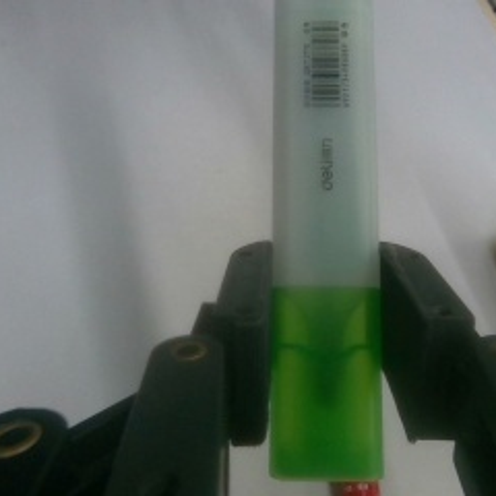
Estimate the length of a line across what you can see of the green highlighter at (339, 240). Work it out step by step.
Actual span ≈ 1.9 cm
Opposite edges: (273, 240), (377, 240)
Span in the image = 377 - 273 = 104 px
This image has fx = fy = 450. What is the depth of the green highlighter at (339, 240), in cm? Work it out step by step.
Distance = focal length * actual span / span in the image = 450 * 1.9 / 104 = 8.2 cm
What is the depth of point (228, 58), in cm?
24.6
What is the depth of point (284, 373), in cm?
8.0
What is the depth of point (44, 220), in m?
0.16
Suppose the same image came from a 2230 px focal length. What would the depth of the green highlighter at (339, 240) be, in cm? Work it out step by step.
Distance = focal length * actual span / span in the image = 2230 * 1.9 / 104 = 40.7 cm
